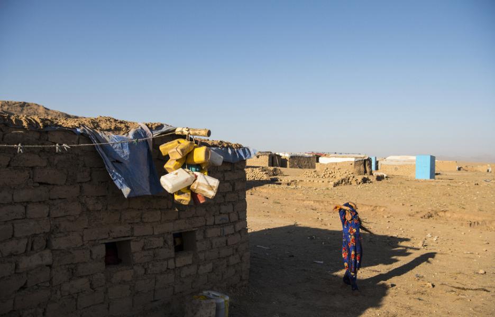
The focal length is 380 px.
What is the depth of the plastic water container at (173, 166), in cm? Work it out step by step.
Edge pixels: (163, 165), (182, 165)
Real size ≈ 24.1 cm
Size in the image = 182 - 163 = 19 px
Distance = focal length × real size / size in the image = 380 × 24.1 / 19 = 482.0 cm
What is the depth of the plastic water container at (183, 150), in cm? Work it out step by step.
Edge pixels: (170, 158), (193, 142)
Real size ≈ 35.4 cm
Size in the image = √((193 - 170)² + (158 - 142)²) = 28 px
Distance = focal length × real size / size in the image = 380 × 35.4 / 28 = 480.4 cm
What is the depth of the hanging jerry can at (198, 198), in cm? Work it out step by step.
Edge pixels: (192, 196), (206, 201)
Real size ≈ 19.8 cm
Size in the image = √((206 - 192)² + (201 - 196)²) = 15 px
Distance = focal length × real size / size in the image = 380 × 19.8 / 15 = 501.6 cm
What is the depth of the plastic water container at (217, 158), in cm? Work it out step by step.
Edge pixels: (211, 148), (211, 164)
Real size ≈ 21.1 cm
Size in the image = 164 - 148 = 16 px
Distance = focal length × real size / size in the image = 380 × 21.1 / 16 = 501.1 cm
